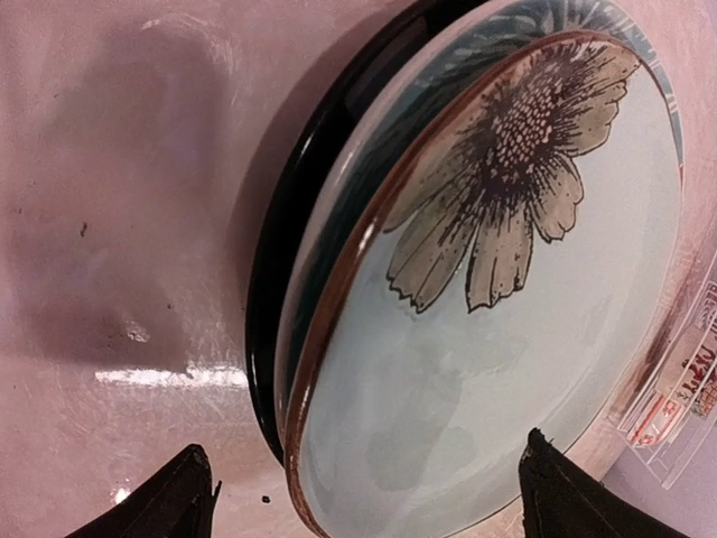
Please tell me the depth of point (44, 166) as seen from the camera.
Around 7.0 centimeters.
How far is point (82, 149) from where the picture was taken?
Around 7.3 centimeters.
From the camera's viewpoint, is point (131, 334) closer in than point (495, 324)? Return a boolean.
True
